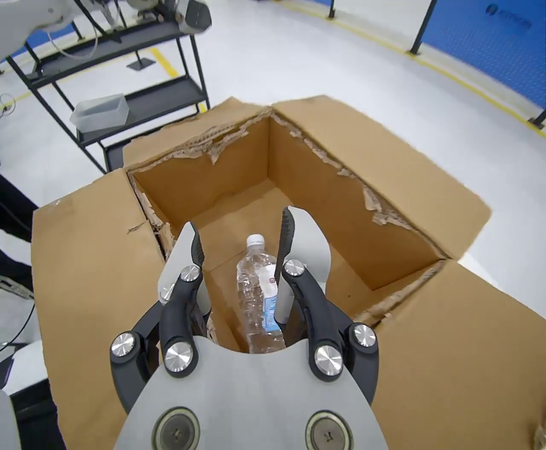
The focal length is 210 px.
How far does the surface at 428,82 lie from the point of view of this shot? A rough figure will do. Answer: Approximately 182 cm.
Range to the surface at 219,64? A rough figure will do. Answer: Approximately 207 cm.
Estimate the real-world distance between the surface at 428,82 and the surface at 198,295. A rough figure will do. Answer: Approximately 276 cm.
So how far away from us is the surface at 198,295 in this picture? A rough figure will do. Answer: Approximately 8 cm.
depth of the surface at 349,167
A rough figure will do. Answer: Approximately 24 cm.
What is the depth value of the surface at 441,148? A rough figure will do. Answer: Approximately 140 cm.
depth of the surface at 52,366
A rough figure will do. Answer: Approximately 15 cm.
